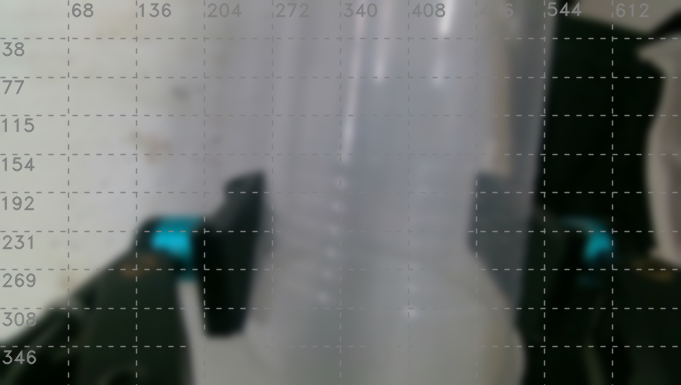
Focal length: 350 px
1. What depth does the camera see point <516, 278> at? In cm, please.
8.8 centimeters
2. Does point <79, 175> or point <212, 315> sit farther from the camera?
point <79, 175>
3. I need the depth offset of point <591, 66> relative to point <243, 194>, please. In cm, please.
21.9 centimeters
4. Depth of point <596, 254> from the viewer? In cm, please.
7.7 centimeters
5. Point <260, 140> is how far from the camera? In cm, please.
17.7 centimeters
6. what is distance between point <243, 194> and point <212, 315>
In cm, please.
3.2 centimeters
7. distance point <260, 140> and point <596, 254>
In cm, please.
14.5 centimeters
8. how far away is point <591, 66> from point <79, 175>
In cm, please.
40.2 centimeters
